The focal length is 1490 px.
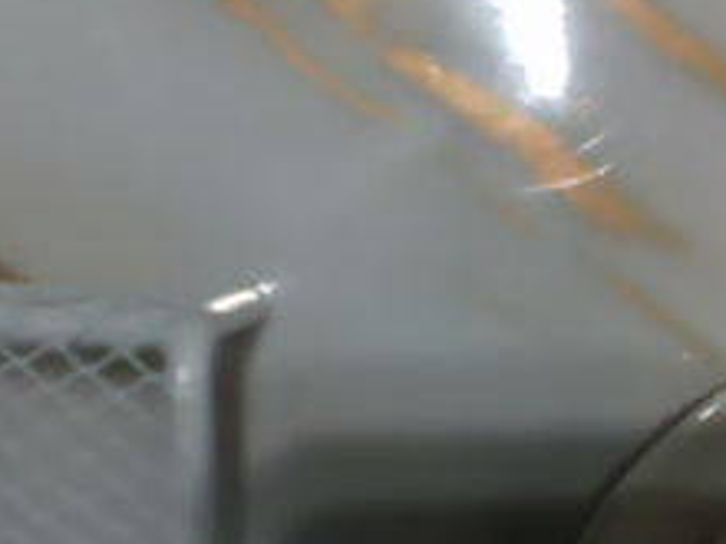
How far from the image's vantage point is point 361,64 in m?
0.219

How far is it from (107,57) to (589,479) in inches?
3.71

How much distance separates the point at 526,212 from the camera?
21.9 cm

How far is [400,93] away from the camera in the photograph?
0.720 ft

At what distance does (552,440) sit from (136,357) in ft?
0.205

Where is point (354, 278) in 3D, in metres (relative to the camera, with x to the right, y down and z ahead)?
(-0.001, 0.001, 0.220)

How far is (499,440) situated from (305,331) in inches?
1.30

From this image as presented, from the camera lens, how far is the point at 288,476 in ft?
0.725

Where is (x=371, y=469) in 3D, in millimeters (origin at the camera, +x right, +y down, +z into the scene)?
(1, 29, 221)

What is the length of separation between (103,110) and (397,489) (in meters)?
0.071

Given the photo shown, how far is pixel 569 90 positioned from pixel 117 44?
0.217 feet

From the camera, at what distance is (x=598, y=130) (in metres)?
0.219

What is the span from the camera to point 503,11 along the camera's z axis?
219 millimetres

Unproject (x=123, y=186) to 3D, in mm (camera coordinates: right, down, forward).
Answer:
(-35, -13, 221)

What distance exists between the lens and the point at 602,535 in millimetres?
213

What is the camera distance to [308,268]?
0.723 ft

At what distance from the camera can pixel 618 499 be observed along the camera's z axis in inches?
8.40
